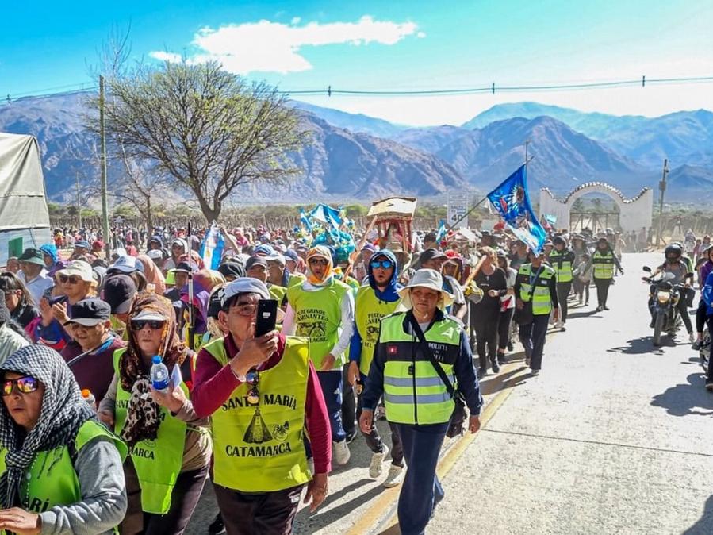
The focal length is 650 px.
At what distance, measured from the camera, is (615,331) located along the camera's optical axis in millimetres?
12223

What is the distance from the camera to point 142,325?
133 inches

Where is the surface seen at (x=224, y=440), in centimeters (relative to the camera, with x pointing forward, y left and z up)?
(319, 65, -85)

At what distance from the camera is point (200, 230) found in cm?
3345

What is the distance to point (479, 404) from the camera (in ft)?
13.5

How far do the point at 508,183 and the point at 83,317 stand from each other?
10.5 meters

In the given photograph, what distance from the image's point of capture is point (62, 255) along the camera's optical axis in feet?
85.3

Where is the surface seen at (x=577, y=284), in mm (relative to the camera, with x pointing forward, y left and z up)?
(16355, -5653, -436)

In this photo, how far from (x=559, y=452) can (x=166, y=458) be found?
381 cm

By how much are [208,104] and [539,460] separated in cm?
2133

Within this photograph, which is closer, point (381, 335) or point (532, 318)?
point (381, 335)

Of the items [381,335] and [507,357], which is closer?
[381,335]

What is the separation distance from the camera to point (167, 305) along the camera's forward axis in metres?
3.65

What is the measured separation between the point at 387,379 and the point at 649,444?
10.8 feet

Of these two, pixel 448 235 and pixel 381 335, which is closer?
pixel 381 335

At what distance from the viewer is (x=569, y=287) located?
13.7 m

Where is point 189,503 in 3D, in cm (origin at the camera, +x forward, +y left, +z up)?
(351, 90, -127)

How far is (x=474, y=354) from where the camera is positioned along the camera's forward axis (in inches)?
421

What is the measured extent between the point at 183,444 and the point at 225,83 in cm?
2341

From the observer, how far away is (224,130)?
2427 cm

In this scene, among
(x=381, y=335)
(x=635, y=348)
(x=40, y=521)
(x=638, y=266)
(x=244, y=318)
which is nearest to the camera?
(x=40, y=521)

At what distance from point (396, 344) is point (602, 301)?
1229cm

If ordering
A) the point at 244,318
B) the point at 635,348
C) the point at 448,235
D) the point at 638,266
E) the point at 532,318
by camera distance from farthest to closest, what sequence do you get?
the point at 638,266 → the point at 448,235 → the point at 635,348 → the point at 532,318 → the point at 244,318
